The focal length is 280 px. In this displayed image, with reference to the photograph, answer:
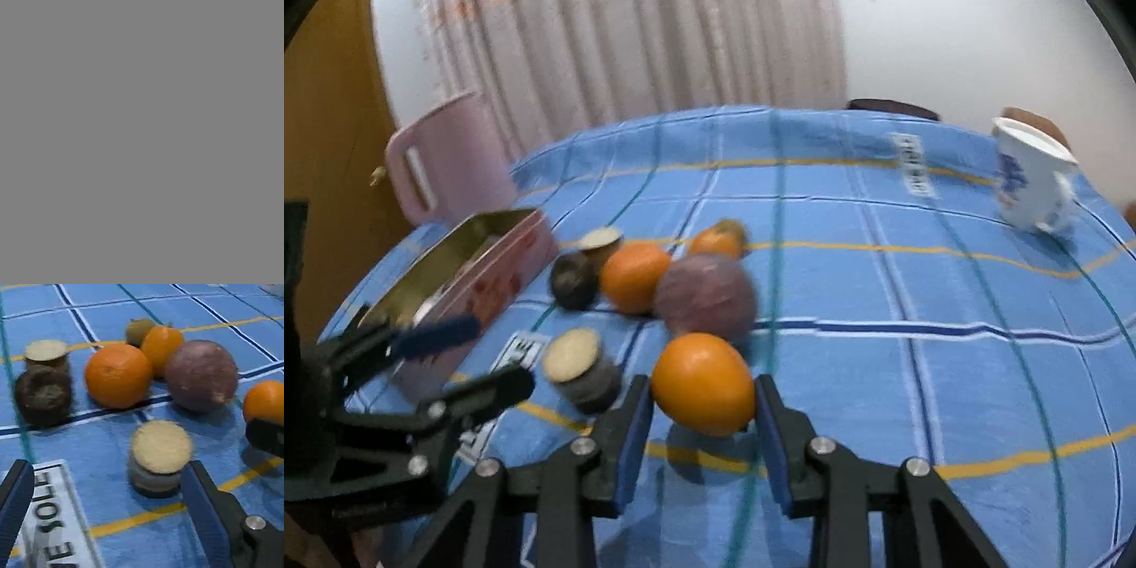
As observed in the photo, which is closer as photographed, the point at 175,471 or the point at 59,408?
the point at 175,471

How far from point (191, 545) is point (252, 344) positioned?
214 millimetres

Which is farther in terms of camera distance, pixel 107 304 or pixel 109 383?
pixel 107 304

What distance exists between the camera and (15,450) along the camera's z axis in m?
0.160

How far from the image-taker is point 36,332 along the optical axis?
9.67 inches

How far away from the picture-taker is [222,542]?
78mm

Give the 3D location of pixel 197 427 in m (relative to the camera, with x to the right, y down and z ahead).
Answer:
(0.038, 0.001, 0.191)

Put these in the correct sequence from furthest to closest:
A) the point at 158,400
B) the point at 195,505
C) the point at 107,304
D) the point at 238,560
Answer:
the point at 107,304 > the point at 158,400 > the point at 195,505 > the point at 238,560

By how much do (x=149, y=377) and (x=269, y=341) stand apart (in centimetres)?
17.0

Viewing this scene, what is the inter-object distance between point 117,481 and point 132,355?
8.1 centimetres

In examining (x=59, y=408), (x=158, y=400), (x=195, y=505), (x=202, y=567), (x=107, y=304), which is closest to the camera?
(x=195, y=505)

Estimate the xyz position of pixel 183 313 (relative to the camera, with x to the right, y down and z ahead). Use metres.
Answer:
(0.048, -0.123, 0.297)

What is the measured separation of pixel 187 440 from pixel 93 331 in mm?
160

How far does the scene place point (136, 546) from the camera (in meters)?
0.133

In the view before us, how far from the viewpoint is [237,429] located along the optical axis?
0.194m

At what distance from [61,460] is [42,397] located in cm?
4.0

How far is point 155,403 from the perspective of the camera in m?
0.202

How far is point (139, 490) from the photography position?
0.510ft

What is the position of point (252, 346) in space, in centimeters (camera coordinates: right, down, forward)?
(11.5, -7.8, 26.7)

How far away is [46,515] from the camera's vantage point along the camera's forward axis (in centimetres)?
13.7

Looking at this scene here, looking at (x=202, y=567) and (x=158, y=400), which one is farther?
(x=158, y=400)

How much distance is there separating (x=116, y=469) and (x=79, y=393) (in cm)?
6.8

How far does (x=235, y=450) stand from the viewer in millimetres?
180
